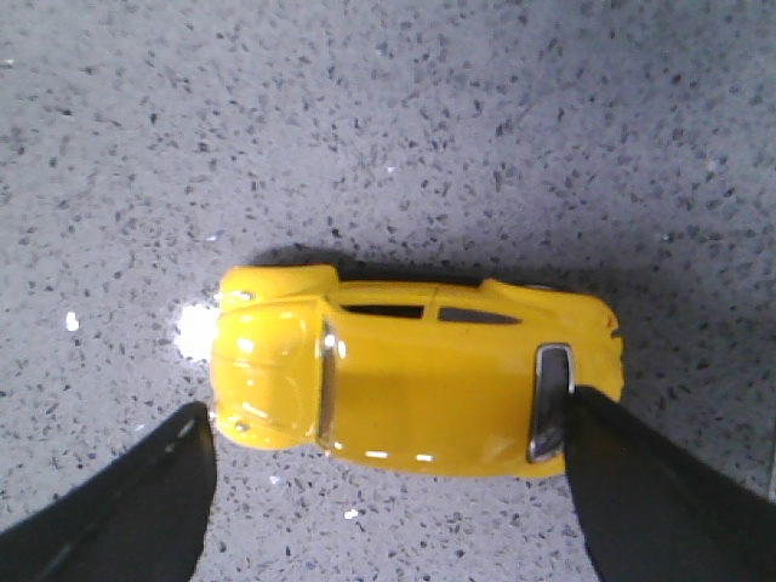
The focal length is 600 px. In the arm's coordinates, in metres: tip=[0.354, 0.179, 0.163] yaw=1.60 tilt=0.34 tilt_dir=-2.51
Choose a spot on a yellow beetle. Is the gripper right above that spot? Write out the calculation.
Yellow beetle: pixel (434, 378)
Spot straight below the gripper: (410, 419)
Gap right in the picture ≈ 0.005 m
Gap up in the picture ≈ 0.009 m
Picture right, in the arm's axes = (cos(yaw), sin(yaw)) = (cos(1.60), sin(1.60)) = (-0.029, 1.000)
Picture up, in the arm's axes = (-sin(yaw), cos(yaw)) = (-1.000, -0.029)
Move = gap right × picture right + gap up × picture up = 0.005 × (-0.029, 1.000) + 0.009 × (-1.000, -0.029) = (-0.009, 0.005) m
Goal = tip + move = (0.354, 0.179) + (-0.009, 0.005) = (0.345, 0.184) m
Length of the move = √((-0.009)² + 0.005²) = 0.010 m
Lined up (within 0.02 m)? 0.010 < 0.02, so yes
